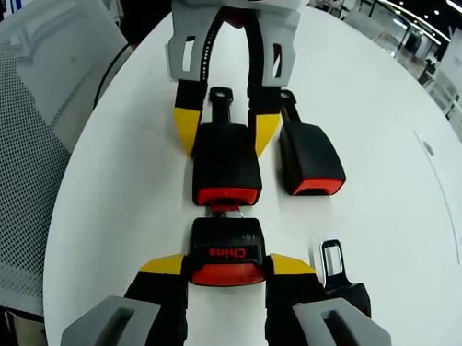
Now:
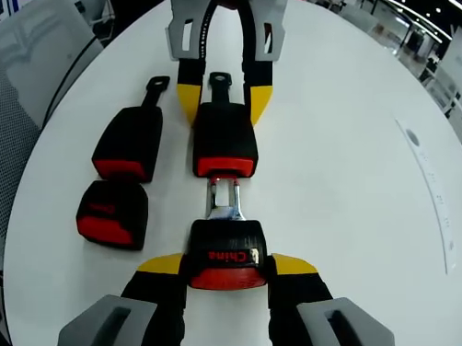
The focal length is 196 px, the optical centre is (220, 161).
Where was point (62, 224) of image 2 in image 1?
[138, 260]
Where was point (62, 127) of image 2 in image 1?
[107, 139]
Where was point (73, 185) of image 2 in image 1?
[145, 211]
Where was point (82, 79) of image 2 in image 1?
[118, 83]
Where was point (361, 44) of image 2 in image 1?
[372, 54]
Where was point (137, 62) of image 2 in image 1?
hidden
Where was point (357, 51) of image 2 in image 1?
[371, 62]
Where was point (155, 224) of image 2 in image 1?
hidden
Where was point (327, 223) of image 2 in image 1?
[381, 226]
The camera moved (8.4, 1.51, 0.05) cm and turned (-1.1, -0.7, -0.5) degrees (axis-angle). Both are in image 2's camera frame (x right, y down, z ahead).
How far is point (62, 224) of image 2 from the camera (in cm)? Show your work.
In image 1: (138, 260)
Lens distortion: too large to triangulate
Depth ≈ 12.9 cm
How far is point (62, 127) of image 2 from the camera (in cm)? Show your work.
In image 1: (107, 139)
Lens distortion: too large to triangulate
Depth ≈ 19.1 cm
